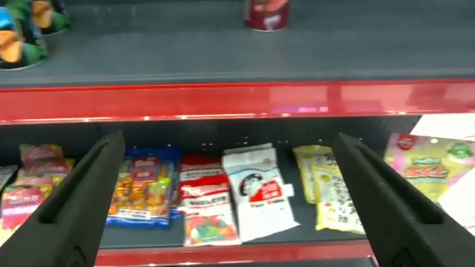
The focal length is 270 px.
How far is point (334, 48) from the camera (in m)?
0.35
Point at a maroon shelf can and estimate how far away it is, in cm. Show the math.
Position in the image: (266, 11)
Endpoints: (245, 15), (288, 15)
Size in pixels = 288 − 245 = 43 px
Actual size ≈ 6.3 cm
Distance from the camera = focal length × actual size ÷ size in pixels = 270 × 6.3 ÷ 43 = 39.6 cm
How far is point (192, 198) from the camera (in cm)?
63.5
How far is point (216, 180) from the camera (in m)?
0.66
